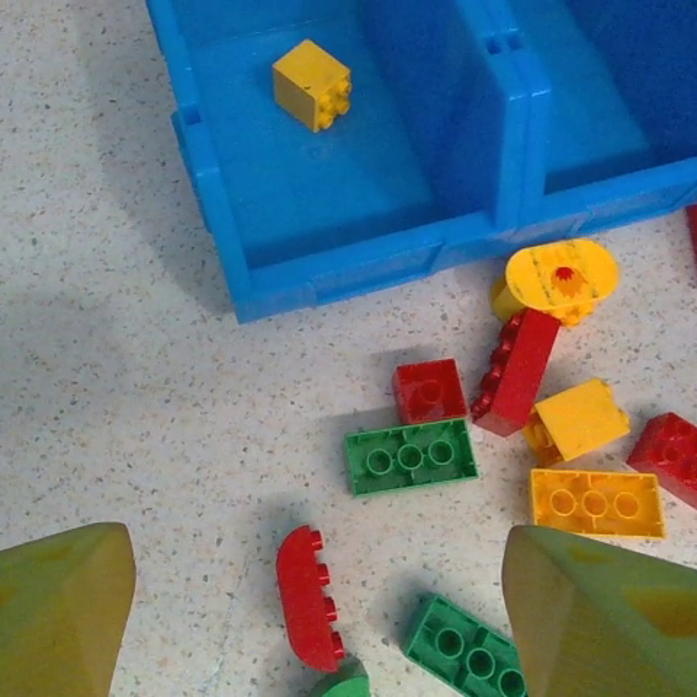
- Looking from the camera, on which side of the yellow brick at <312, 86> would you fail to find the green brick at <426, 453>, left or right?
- Left.
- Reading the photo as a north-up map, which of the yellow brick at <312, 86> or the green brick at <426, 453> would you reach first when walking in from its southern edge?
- The green brick.
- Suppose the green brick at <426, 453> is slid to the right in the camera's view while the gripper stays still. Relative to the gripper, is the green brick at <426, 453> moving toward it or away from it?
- Away from it.
